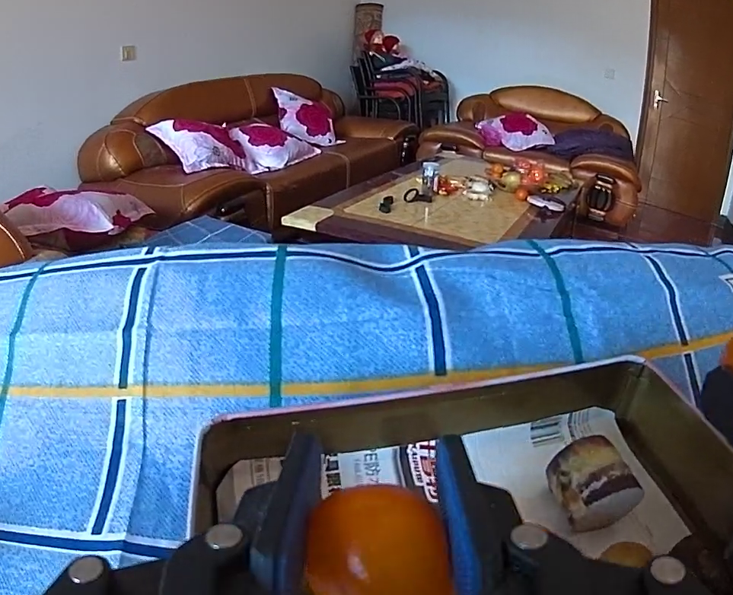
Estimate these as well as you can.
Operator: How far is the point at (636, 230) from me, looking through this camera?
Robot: 9.5 feet.
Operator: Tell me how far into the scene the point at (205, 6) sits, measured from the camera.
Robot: 7.9 feet.
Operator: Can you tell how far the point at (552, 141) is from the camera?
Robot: 9.7 feet.
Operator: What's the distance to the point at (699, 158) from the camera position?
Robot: 10.2 feet.
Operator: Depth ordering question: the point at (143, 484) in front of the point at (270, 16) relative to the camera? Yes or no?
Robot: Yes.
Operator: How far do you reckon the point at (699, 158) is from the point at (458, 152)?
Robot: 7.3 feet.
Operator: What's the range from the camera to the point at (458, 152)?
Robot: 9.8 feet.
